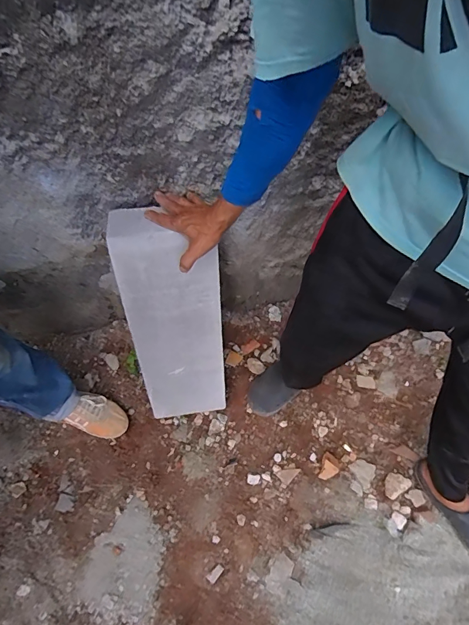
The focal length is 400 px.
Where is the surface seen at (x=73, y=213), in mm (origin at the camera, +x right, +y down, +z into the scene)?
(-321, -197, 808)

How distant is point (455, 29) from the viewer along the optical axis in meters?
0.264

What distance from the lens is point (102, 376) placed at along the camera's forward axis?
1206mm

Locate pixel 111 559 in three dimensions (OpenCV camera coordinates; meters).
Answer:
(-0.307, 0.618, 1.011)

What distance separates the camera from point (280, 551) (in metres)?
1.019

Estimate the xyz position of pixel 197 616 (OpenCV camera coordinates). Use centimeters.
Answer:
(-8.8, 72.9, 97.0)

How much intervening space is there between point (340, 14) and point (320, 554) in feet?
3.605

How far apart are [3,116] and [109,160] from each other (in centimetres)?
16.7

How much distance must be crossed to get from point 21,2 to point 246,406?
0.969m

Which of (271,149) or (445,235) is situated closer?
(445,235)

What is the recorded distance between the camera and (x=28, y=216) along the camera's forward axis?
790 millimetres

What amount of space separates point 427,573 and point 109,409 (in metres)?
0.907

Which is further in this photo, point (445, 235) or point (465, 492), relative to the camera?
point (465, 492)

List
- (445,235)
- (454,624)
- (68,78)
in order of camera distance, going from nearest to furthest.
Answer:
(445,235) → (68,78) → (454,624)

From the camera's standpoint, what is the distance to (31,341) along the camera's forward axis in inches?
48.36

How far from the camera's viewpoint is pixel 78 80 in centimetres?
58.1

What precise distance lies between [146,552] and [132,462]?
0.220 m

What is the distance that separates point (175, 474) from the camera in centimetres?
108.8

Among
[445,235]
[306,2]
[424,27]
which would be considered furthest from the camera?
[445,235]

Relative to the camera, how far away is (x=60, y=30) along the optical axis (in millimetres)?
523

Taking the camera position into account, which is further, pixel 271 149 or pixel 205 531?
pixel 205 531

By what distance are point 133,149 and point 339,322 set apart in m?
0.455

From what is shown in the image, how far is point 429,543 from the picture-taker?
1011 millimetres
